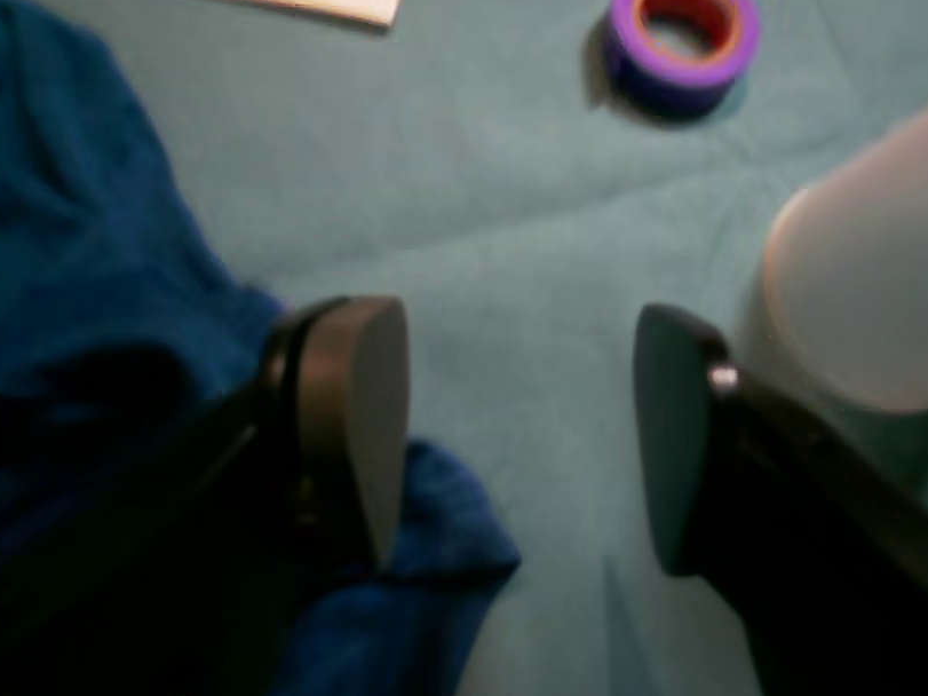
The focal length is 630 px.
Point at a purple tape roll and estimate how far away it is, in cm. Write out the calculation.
Position in the image: (675, 85)
Opposite edges: (604, 42), (758, 42)
Size in the image = 758 - 604 = 154 px
Real size: about 4.8 cm
Depth = focal length * real size / size in the image = 630 * 4.8 / 154 = 19.6 cm
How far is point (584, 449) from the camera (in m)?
0.18
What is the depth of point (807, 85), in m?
0.21
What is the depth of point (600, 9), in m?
0.21
